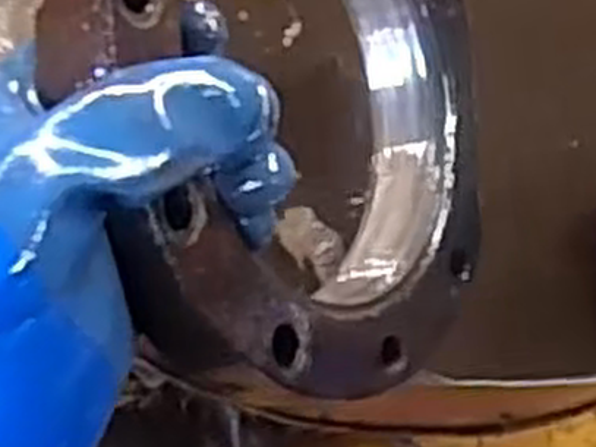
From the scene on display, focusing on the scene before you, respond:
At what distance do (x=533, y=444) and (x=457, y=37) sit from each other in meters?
0.436

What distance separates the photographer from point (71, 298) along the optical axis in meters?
0.312

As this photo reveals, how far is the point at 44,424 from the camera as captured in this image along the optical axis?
314 millimetres

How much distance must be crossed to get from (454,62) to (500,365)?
142 mm

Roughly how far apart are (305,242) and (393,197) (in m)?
0.067

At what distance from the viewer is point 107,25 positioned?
0.323 m

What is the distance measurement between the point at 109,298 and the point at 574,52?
331mm

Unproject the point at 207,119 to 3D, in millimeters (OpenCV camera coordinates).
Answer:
(-25, -29, 320)

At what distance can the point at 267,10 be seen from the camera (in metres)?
0.567

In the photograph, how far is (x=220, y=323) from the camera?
34.8cm

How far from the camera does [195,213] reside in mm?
344

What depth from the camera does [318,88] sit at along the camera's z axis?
55.5 cm

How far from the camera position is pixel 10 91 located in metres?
0.339

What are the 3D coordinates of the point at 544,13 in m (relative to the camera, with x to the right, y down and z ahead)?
(0.123, -0.105, 0.581)

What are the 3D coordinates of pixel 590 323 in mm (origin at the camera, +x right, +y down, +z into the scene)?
(135, 45, 545)

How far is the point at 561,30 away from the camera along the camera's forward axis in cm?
58.0
